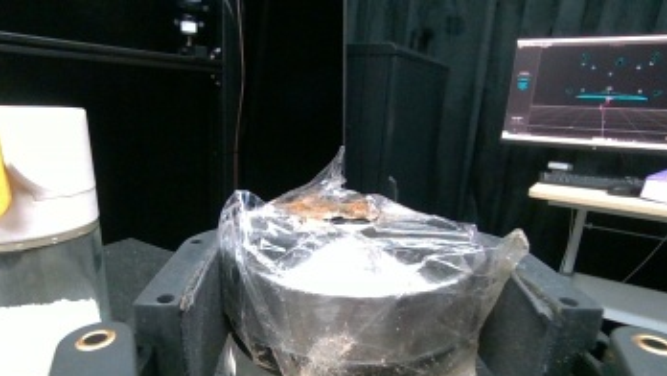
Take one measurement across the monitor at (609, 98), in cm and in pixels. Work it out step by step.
Real size ~ 35.6 cm
Opposite edges: (609, 37), (609, 148)
Apparent size = 148 - 37 = 111 px
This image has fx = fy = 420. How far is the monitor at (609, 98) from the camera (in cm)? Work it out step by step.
Depth = focal length * real size / apparent size = 420 * 35.6 / 111 = 134.7 cm
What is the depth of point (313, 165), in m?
1.35
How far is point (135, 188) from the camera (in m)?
1.22
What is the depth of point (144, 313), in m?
0.07
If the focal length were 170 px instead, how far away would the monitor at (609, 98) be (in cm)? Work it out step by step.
Depth = focal length * real size / apparent size = 170 * 35.6 / 111 = 54.5 cm
